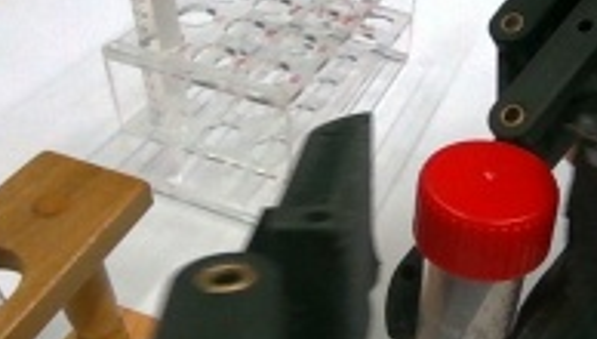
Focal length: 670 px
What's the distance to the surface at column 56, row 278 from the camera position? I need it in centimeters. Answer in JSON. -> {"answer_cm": 17}
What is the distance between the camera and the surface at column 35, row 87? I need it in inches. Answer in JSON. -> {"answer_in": 15}
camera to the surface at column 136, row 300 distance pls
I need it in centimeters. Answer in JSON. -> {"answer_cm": 27}
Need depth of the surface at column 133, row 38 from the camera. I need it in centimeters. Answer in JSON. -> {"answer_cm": 28}
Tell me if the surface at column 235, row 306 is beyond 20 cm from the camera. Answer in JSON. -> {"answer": false}
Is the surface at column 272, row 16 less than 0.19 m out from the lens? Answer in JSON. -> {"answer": false}
